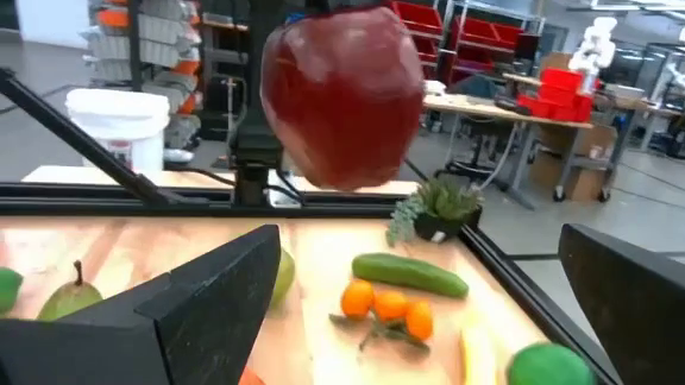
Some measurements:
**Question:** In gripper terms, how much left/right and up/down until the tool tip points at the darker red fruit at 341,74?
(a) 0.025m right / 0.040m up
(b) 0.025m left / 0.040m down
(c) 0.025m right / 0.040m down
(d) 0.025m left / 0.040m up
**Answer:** (d) 0.025m left / 0.040m up

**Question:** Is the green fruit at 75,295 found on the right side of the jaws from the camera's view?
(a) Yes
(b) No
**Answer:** (b) No

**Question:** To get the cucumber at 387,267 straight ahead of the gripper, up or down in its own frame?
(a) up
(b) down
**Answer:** (b) down

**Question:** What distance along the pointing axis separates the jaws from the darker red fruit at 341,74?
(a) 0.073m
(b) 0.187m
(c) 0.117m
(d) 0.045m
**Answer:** (d) 0.045m

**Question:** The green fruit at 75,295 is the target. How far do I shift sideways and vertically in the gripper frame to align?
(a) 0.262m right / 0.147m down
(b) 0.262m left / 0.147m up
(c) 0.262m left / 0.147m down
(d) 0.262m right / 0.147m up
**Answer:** (c) 0.262m left / 0.147m down

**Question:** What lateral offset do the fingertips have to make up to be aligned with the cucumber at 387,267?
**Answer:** 0.005m left

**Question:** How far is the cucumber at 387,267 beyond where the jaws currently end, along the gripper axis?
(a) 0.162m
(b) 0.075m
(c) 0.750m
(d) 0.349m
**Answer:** (d) 0.349m

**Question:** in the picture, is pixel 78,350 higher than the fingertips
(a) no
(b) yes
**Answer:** (a) no

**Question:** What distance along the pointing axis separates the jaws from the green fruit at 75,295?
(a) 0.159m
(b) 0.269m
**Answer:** (a) 0.159m

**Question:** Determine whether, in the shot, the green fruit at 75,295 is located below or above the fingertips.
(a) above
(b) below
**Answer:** (b) below

